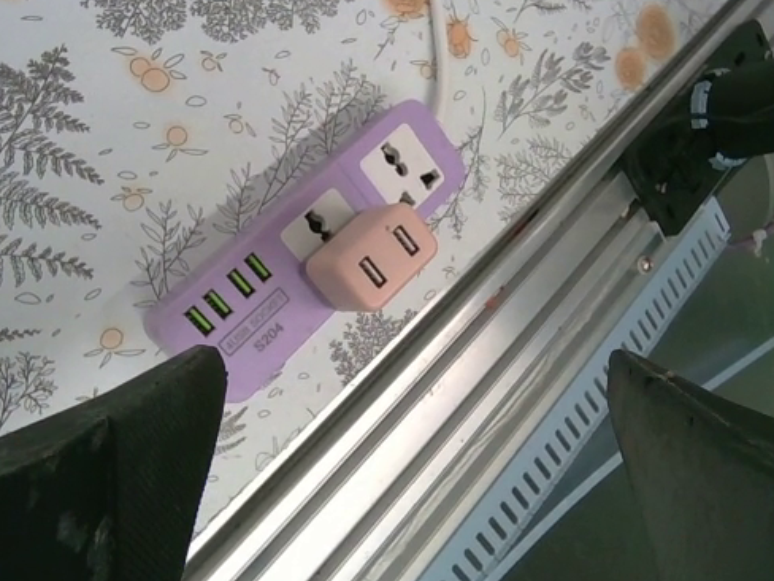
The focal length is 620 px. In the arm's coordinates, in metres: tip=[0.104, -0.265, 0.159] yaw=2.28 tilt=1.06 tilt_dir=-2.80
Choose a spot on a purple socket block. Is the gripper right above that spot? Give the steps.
Purple socket block: at (272, 321)
Spot straight below the gripper: (257, 348)
Error right in the picture ≈ 0.006 m
Error up in the picture ≈ 0.010 m
Picture right, in the arm's axes = (cos(yaw), sin(yaw)) = (cos(2.28), sin(2.28)) = (-0.651, 0.759)
Picture up, in the arm's axes = (-sin(yaw), cos(yaw)) = (-0.759, -0.651)
Move = error right * picture right + error up * picture up = 0.006 * (-0.651, 0.759) + 0.010 * (-0.759, -0.651) = (-0.011, -0.002) m
Target = tip + move = (0.104, -0.265) + (-0.011, -0.002) = (0.093, -0.267) m
Length of the move = sqrt((-0.011)^2 + (-0.002)^2) = 0.011 m
Lined up (within 0.02 m)? 0.011 < 0.02, so yes
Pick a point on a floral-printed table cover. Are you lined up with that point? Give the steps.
Floral-printed table cover: at (134, 67)
Spot straight below the gripper: (257, 348)
Error right in the picture ≈ -0.047 m
Error up in the picture ≈ 0.116 m
Picture right, in the arm's axes = (cos(yaw), sin(yaw)) = (cos(2.28), sin(2.28)) = (-0.651, 0.759)
Picture up, in the arm's axes = (-sin(yaw), cos(yaw)) = (-0.759, -0.651)
Move = error right * picture right + error up * picture up = -0.047 * (-0.651, 0.759) + 0.116 * (-0.759, -0.651) = (-0.057, -0.111) m
Target = tip + move = (0.104, -0.265) + (-0.057, -0.111) = (0.047, -0.376) m
Length of the move = sqrt((-0.057)^2 + (-0.111)^2) = 0.125 m
Lined up (within 0.02 m)? 0.125 >= 0.02, so no
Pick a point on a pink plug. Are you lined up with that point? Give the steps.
Pink plug: at (384, 248)
Spot straight below the gripper: (257, 348)
Error right in the picture ≈ 0.032 m
Error up in the picture ≈ 0.037 m
Picture right, in the arm's axes = (cos(yaw), sin(yaw)) = (cos(2.28), sin(2.28)) = (-0.651, 0.759)
Picture up, in the arm's axes = (-sin(yaw), cos(yaw)) = (-0.759, -0.651)
Move = error right * picture right + error up * picture up = 0.032 * (-0.651, 0.759) + 0.037 * (-0.759, -0.651) = (-0.049, 0.000) m
Target = tip + move = (0.104, -0.265) + (-0.049, 0.000) = (0.055, -0.265) m
Length of the move = sqrt((-0.049)^2 + 0.000^2) = 0.049 m
Lined up (within 0.02 m)? 0.049 >= 0.02, so no
